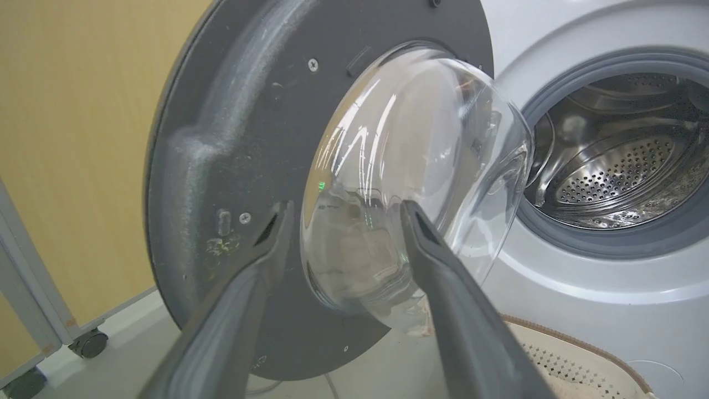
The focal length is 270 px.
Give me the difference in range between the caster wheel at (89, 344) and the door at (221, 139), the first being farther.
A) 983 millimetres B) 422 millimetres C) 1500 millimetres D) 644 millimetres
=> B)
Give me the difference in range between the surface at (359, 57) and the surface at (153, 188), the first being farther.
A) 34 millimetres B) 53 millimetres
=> B)
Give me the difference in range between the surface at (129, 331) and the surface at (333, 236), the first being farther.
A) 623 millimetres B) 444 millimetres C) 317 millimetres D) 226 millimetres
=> B)
